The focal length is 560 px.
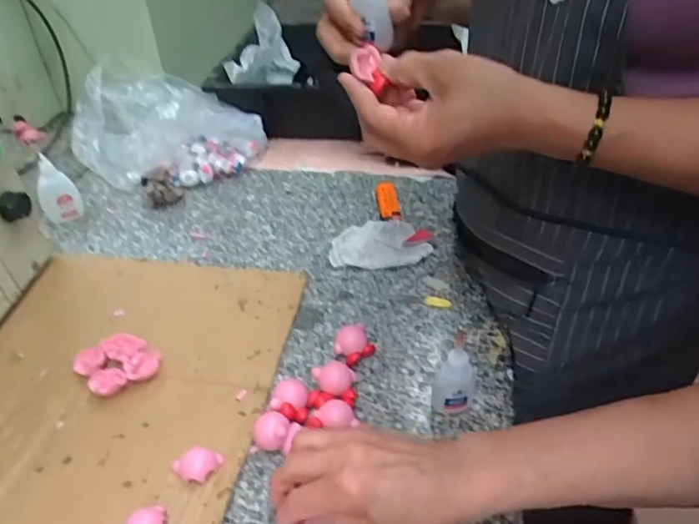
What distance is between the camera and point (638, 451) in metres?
0.35

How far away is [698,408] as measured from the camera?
0.35 meters

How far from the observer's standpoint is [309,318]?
1.839ft

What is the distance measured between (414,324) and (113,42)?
741 mm

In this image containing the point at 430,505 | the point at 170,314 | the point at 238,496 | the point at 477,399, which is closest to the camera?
the point at 430,505

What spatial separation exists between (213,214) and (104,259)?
142 millimetres

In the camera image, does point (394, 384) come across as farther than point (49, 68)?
No

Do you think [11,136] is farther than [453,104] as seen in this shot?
Yes

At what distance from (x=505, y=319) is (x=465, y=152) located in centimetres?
20.5

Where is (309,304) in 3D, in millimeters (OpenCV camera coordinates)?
(-41, 44, 575)

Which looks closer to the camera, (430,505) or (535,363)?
(430,505)

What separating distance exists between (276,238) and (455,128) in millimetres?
360

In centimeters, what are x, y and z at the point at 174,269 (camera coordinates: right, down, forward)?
(-19.4, 0.9, 61.7)

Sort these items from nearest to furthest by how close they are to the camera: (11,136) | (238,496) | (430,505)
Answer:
(430,505) → (238,496) → (11,136)

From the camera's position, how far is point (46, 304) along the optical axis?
0.59 metres

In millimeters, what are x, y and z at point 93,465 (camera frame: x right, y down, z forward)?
(-200, 159, 434)

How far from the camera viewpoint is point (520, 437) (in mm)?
368

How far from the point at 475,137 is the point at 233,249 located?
37.7 cm

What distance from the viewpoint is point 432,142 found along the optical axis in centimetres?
36.4

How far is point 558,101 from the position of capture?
0.35 m

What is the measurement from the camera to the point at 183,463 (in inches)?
16.46

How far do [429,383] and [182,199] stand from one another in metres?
0.44

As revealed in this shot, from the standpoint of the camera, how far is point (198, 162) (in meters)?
0.77
